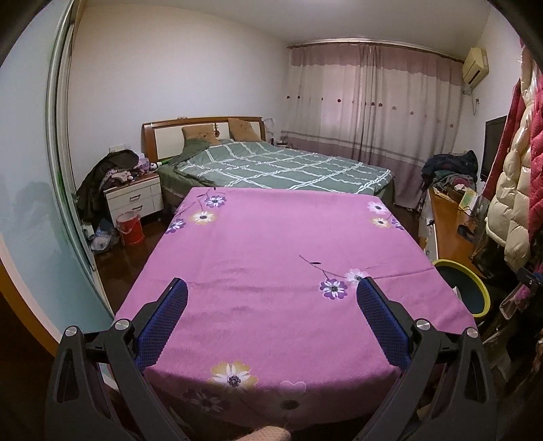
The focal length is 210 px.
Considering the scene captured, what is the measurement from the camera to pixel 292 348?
22.4 centimetres

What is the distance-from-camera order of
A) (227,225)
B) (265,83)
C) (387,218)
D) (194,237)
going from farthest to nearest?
(265,83)
(387,218)
(227,225)
(194,237)

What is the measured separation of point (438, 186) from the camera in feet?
5.434

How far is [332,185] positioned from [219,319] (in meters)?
1.284

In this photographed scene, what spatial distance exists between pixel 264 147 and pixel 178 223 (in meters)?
2.437

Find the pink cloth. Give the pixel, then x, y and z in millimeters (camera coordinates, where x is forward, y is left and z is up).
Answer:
[272, 244], at (427, -6, -43)

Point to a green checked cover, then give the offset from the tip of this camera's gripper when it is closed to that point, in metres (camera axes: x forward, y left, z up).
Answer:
(282, 170), offset (1.610, -0.110, 0.491)

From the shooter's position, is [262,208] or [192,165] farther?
[192,165]

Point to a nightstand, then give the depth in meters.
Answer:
[136,200], 1.672 meters

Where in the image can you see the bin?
(475, 282)

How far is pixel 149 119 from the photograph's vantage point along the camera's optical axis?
183.8cm

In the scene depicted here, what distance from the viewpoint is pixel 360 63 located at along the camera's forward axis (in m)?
2.295

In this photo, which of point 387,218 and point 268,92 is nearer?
point 387,218

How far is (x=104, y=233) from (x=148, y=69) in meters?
1.810

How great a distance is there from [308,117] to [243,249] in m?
3.439

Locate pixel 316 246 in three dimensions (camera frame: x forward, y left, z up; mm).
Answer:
(425, -99, -47)

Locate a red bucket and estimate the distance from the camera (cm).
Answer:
(130, 228), 151.6 cm

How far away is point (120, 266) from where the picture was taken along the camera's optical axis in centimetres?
133.2

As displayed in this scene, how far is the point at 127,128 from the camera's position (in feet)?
5.489

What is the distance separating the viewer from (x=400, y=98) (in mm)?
2179

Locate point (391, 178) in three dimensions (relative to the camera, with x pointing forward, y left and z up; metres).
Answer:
(1.911, -1.302, 0.475)

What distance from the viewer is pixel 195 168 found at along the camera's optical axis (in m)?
1.708
